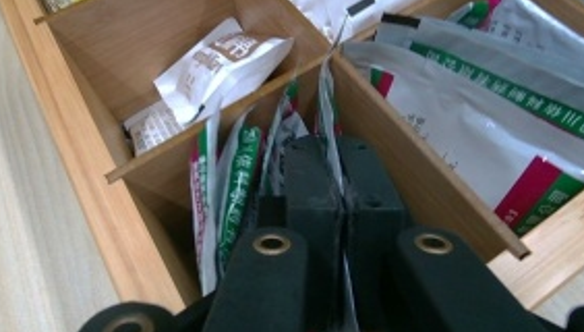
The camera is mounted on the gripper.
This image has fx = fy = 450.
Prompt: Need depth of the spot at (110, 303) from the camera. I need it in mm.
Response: 175 mm

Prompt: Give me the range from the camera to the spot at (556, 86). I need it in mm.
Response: 117 mm

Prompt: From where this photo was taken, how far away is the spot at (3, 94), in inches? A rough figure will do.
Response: 9 in

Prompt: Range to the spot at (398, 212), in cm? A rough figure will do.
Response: 8 cm

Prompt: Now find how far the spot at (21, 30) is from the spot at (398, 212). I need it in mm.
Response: 137 mm

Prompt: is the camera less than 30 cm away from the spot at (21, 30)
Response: Yes

